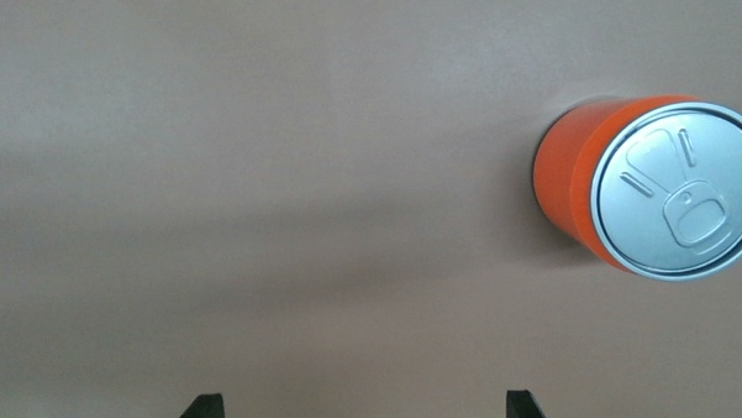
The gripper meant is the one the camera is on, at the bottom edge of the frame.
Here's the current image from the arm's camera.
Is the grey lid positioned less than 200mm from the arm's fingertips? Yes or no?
No.
